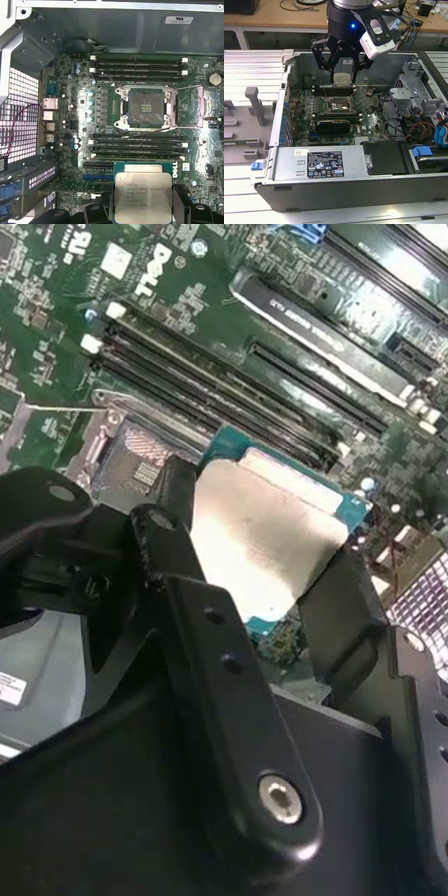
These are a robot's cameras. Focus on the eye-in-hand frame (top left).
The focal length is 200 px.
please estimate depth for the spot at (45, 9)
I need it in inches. 8.1
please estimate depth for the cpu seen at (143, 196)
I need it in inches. 5.7
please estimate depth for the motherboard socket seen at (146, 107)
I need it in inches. 13.0
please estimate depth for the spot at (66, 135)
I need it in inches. 13.5
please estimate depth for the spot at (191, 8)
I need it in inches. 7.3
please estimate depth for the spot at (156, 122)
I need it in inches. 12.9
